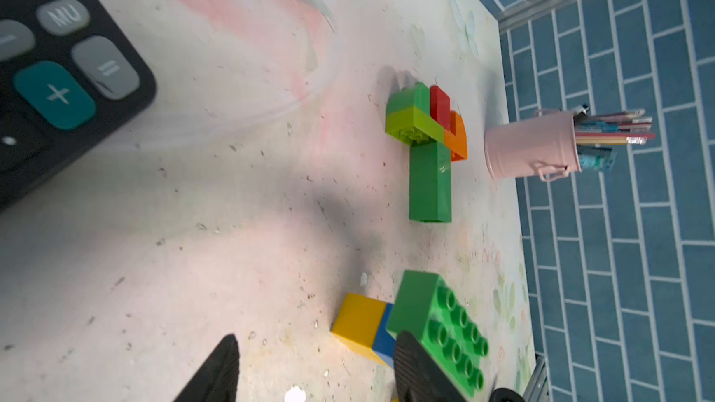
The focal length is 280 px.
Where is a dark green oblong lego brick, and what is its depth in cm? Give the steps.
Position in the image: (415, 95)
Endpoints: (389, 98), (429, 98)
Size in the image = 429 - 389 = 40 px
True size: about 4.0 cm
Depth = focal length * true size / size in the image = 280 * 4.0 / 40 = 28.0 cm
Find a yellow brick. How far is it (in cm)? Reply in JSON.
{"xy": [357, 322], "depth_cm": 20.1}
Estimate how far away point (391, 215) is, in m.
0.280
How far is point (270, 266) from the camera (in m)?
0.183
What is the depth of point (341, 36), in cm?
25.3
